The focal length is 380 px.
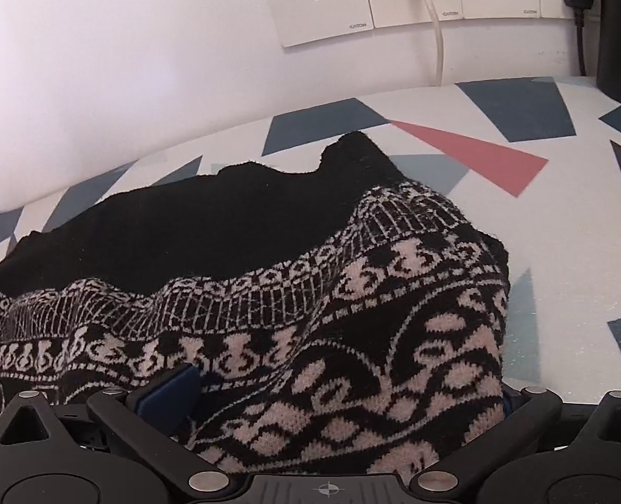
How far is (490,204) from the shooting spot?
0.211 meters

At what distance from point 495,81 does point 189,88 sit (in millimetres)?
296

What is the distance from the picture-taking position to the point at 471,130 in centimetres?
26.9

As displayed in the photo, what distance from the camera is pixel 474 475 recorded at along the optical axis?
2.18 inches

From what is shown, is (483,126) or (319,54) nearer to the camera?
(483,126)

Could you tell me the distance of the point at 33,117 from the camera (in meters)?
0.351

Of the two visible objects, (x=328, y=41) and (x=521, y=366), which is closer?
(x=521, y=366)

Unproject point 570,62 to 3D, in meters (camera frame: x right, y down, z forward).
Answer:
(0.268, -0.204, 0.307)

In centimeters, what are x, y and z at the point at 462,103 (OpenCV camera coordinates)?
(12.9, -13.0, 30.2)

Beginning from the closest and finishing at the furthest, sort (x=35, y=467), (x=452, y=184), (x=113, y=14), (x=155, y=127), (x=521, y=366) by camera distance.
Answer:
(x=35, y=467), (x=521, y=366), (x=452, y=184), (x=113, y=14), (x=155, y=127)

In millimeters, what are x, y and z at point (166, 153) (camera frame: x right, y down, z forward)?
(-148, -102, 375)

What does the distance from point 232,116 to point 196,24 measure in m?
0.103

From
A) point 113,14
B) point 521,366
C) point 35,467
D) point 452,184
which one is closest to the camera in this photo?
point 35,467

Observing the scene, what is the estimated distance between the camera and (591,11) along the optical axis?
0.254 m

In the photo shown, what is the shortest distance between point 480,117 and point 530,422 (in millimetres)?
272

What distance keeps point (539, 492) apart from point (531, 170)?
22.7cm

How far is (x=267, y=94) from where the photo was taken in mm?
358

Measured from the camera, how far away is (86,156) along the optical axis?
0.392 m

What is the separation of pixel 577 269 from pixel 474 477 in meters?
0.156

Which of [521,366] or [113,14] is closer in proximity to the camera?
[521,366]

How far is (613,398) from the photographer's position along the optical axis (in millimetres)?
69

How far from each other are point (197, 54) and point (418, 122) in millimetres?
213

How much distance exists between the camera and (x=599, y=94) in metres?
0.275
